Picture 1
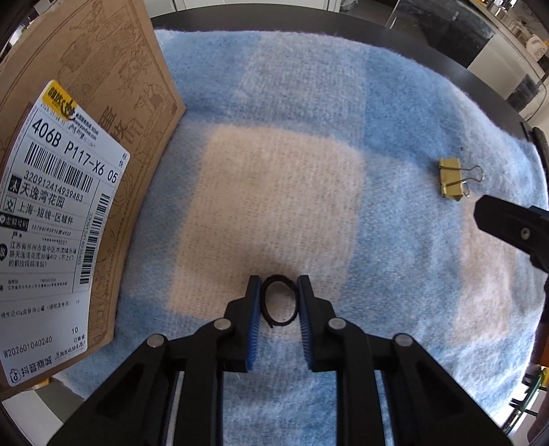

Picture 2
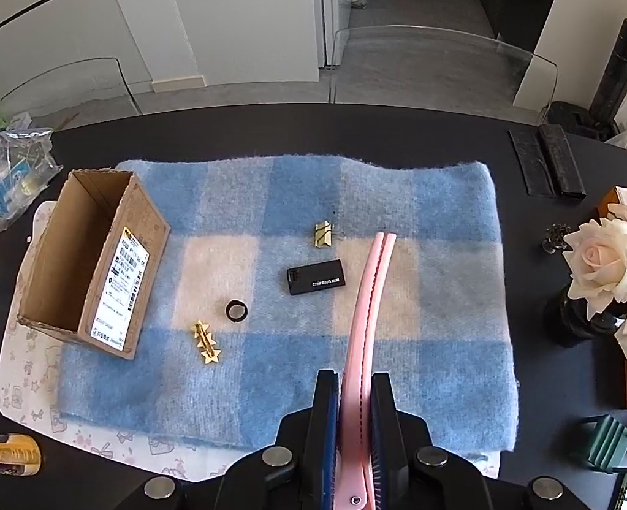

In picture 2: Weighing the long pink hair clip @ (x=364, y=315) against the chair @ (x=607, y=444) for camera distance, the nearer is the long pink hair clip.
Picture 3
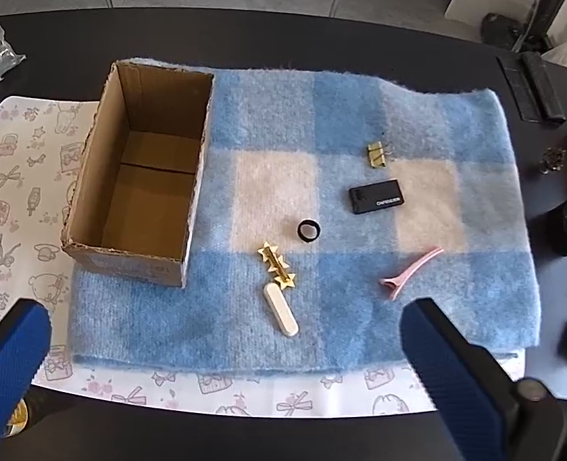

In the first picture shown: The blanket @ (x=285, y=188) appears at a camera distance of 5 in.
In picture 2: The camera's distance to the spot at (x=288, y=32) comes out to 58 in.
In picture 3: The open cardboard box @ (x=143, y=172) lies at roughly 18 in from the camera.
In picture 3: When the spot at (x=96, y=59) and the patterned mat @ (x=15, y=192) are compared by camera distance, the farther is the spot at (x=96, y=59).
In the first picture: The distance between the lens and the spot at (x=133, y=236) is 5 in.
